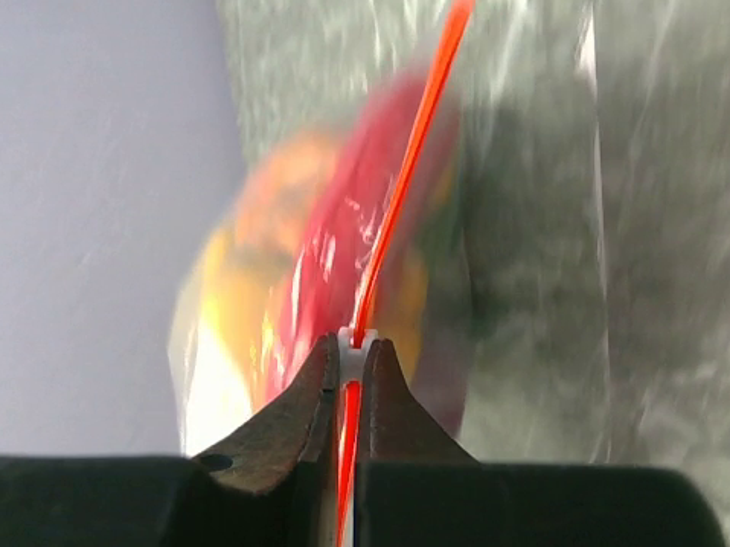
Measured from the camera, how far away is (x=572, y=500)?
0.03 metres

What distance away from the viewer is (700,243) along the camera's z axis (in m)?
0.18

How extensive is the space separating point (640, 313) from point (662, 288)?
14mm

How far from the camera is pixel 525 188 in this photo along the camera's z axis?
0.821 feet

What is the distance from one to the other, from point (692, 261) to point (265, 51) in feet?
1.38

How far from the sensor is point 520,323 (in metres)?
0.27

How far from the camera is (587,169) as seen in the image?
217 mm

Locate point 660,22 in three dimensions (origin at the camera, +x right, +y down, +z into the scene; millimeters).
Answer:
(89, -76, 178)

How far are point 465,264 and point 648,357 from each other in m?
0.11

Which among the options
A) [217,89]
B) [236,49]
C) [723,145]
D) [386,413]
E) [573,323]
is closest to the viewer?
[386,413]

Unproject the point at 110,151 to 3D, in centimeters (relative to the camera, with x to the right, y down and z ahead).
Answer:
(-27.0, -13.0, 64.1)

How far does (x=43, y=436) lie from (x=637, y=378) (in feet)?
2.09

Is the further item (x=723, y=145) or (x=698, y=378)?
(x=698, y=378)

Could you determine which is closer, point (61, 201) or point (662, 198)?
point (662, 198)

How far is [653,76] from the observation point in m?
0.18

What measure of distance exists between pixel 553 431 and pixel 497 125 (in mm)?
138

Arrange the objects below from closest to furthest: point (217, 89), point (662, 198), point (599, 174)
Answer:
1. point (662, 198)
2. point (599, 174)
3. point (217, 89)

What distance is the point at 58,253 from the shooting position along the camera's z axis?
2.075 feet

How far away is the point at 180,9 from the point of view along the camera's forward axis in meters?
0.65

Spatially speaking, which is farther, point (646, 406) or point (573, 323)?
point (573, 323)

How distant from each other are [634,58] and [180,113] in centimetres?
56.7

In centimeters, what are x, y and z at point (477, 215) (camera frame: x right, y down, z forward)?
(5.4, -2.8, 28.5)

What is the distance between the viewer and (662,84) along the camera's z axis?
18.2 centimetres
